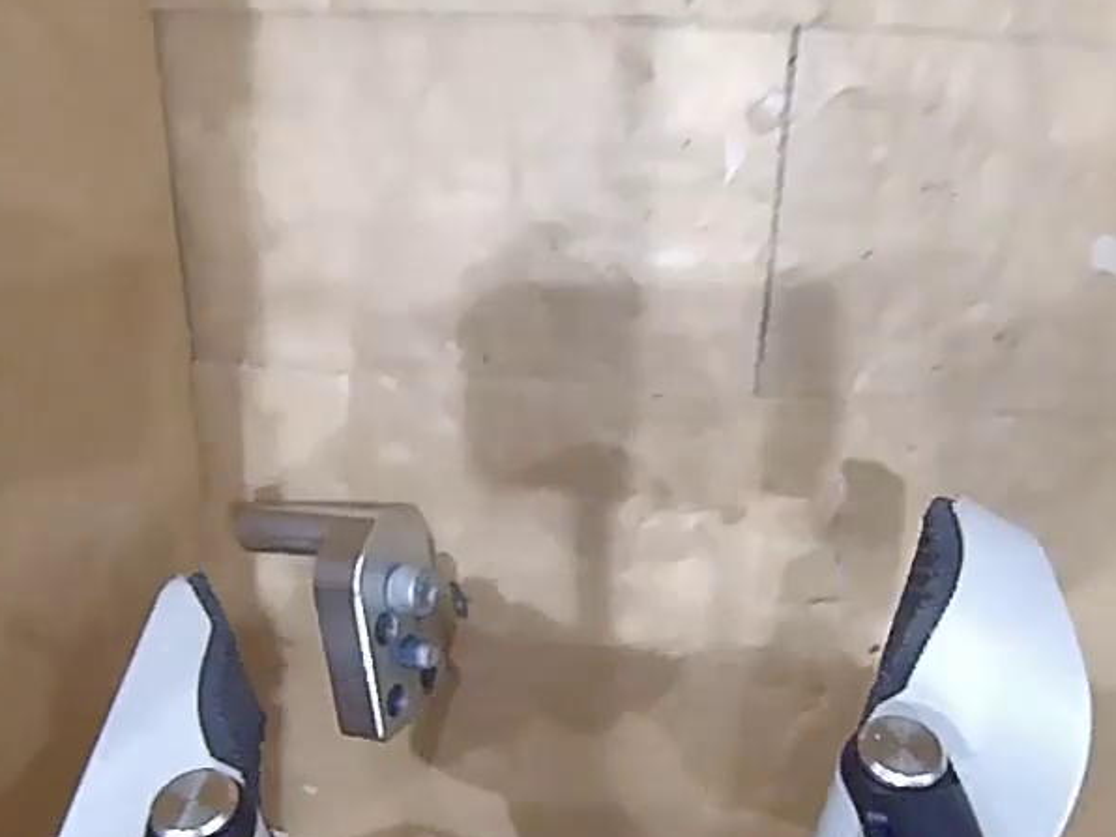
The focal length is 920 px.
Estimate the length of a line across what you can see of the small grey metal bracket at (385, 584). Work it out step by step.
True size ~ 2.9 cm
Opposite edges: (316, 622), (444, 552)
Apparent size = sqrt((444 - 316)**2 + (622 - 552)**2) = 146 px
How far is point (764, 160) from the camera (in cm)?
15.4
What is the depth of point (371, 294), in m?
0.168
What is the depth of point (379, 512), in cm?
17.3
